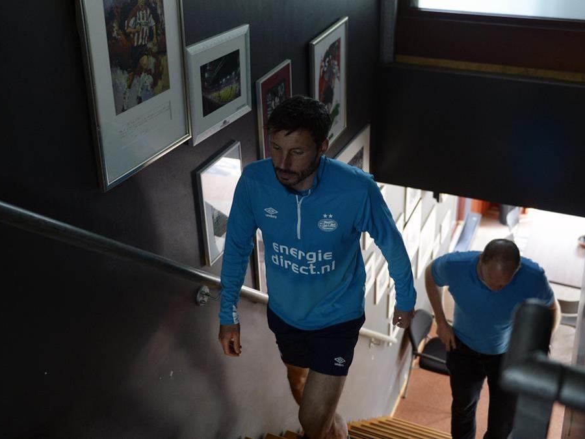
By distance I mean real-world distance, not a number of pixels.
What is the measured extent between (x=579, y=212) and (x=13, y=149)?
4.40m

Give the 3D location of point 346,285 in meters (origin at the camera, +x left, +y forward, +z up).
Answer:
(-0.20, 2.68, -0.25)

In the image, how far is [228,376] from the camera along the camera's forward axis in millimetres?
3503

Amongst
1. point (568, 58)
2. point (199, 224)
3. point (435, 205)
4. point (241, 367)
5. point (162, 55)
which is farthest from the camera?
point (435, 205)

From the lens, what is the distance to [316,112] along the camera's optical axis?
2310 mm

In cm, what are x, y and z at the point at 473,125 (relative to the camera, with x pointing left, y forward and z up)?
(-133, 521, 69)

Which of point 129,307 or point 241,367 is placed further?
point 241,367

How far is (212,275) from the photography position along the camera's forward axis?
285 cm

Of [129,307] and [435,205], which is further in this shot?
[435,205]

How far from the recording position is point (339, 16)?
4.38m

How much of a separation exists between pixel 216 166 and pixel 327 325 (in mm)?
893

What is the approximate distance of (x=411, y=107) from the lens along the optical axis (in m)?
5.35

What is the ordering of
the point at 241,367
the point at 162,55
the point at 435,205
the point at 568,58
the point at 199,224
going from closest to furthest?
1. the point at 162,55
2. the point at 199,224
3. the point at 241,367
4. the point at 568,58
5. the point at 435,205

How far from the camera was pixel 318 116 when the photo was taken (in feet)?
7.57

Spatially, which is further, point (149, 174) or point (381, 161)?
point (381, 161)

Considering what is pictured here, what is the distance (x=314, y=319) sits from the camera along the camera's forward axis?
2.73 meters

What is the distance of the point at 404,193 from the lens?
21.6 feet

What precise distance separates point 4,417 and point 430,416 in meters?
6.57

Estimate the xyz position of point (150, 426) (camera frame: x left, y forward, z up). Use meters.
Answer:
(0.56, 2.83, -0.82)

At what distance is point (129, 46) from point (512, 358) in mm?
2109

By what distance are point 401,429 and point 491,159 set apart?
7.01ft

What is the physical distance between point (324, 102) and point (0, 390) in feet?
9.15

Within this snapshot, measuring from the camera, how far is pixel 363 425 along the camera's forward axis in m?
5.07
